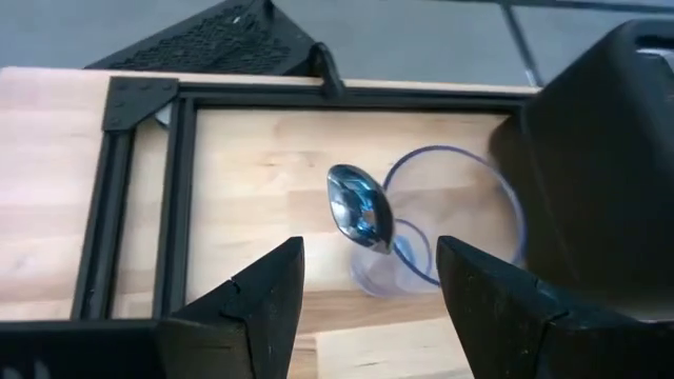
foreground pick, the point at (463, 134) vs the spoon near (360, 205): spoon near (360, 205)
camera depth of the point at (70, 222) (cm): 28
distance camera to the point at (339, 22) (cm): 161
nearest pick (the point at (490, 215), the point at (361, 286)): point at (361, 286)
